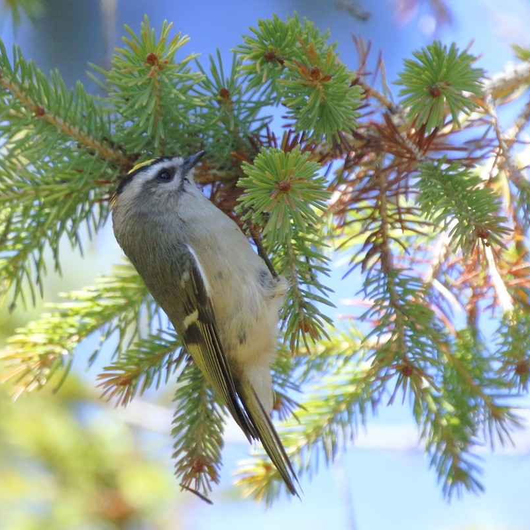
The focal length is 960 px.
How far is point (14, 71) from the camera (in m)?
0.191
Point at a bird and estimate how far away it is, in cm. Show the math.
Location: (208, 289)
Edges: (144, 163), (296, 494)
Apparent size = √((296 - 144)² + (494 - 163)²) = 364 px
Physical size ≈ 9.0 cm
Depth = focal length × physical size / apparent size = 960 × 9.0 / 364 = 23.7 cm
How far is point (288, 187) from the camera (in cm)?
17.4
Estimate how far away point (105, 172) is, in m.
0.211
